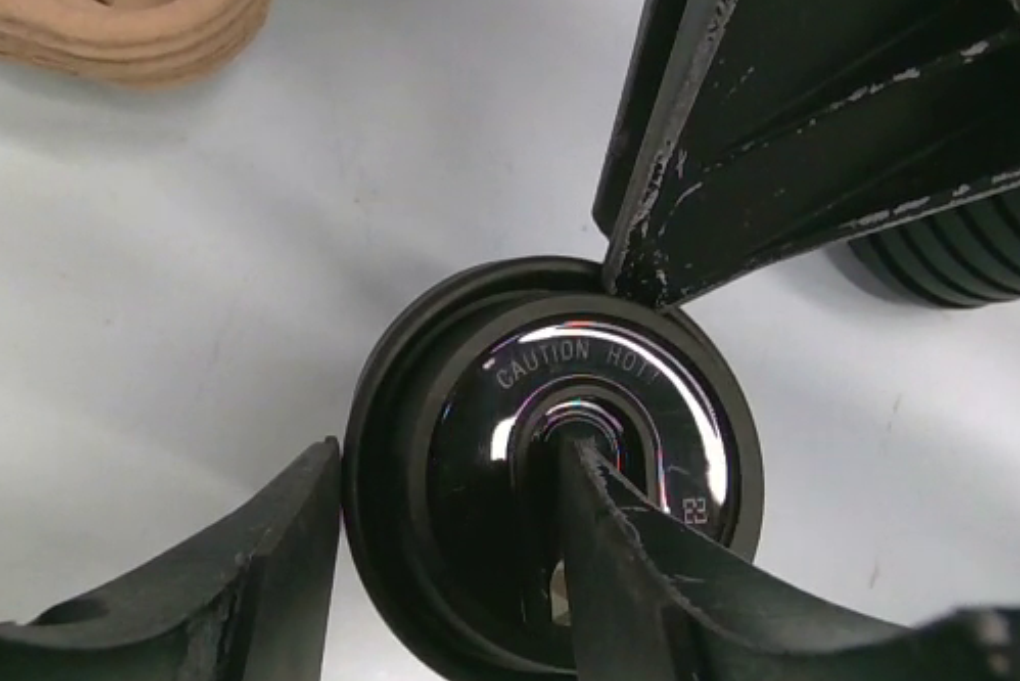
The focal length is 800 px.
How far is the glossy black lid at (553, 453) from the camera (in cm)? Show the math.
Actual size ≈ 8.2 cm
Edge pixels: (376, 605), (700, 329)
Apparent size = √((700 − 376)² + (605 − 329)²) = 426 px
Distance from the camera = focal length × actual size / apparent size = 800 × 8.2 / 426 = 15.4 cm
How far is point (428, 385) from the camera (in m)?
0.148
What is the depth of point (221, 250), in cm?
24.5
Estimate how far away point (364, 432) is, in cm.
15.2
